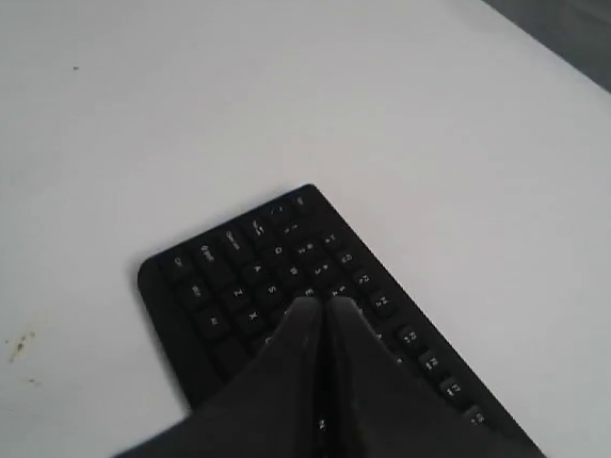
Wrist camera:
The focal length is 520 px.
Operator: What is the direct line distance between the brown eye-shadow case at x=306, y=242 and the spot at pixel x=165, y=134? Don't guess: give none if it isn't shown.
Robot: none
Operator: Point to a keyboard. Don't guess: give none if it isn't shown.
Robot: x=254, y=268
